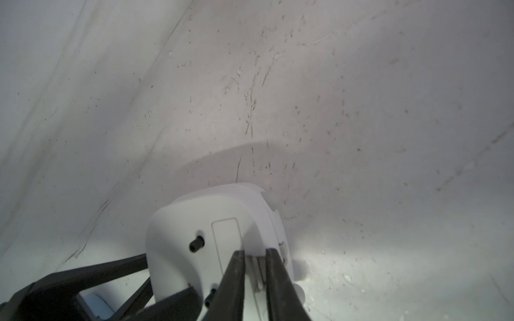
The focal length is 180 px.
Query: Sideways adjustment for the small black knob near (x=197, y=244) (millimeters)?
Result: 33 millimetres left
Query: The small black knob near (x=197, y=244): how far in front of the fingers, along the direction the hand points (millimeters)?
Result: 9 millimetres
